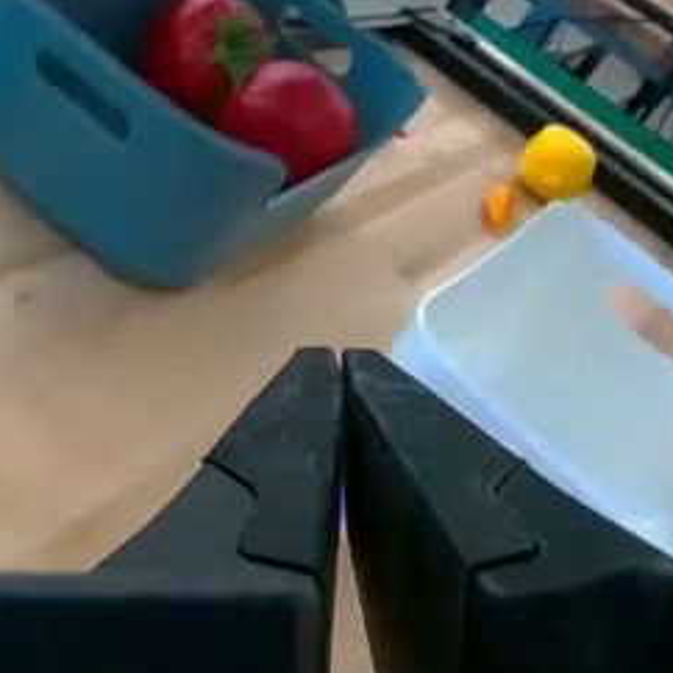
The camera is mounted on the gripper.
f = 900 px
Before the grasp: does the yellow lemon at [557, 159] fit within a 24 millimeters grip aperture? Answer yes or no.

no

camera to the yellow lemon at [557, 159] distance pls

623 millimeters

